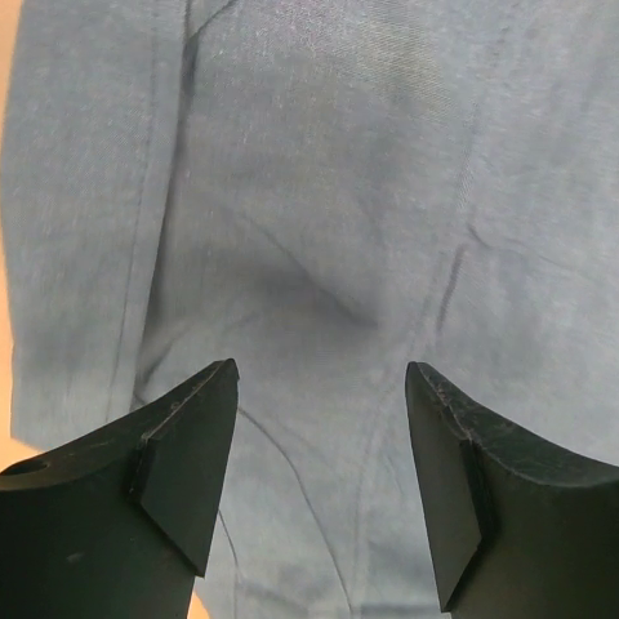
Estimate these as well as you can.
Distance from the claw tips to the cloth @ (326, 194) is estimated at 56 millimetres.
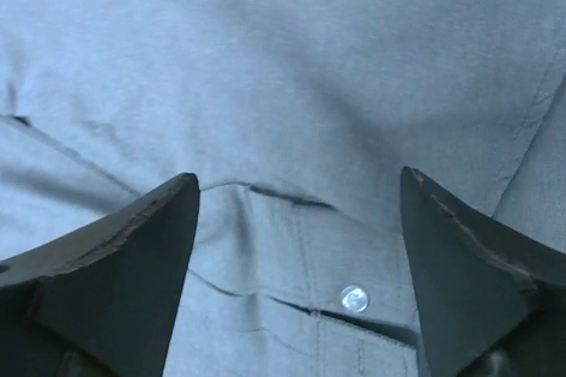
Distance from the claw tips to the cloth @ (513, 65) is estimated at 80 millimetres.
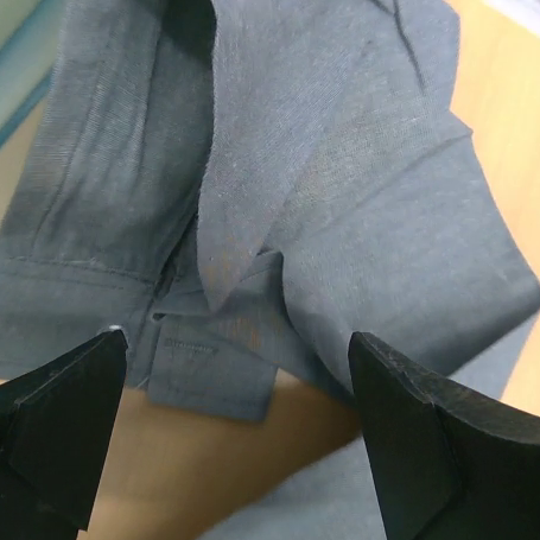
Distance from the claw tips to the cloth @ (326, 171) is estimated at 78 millimetres.
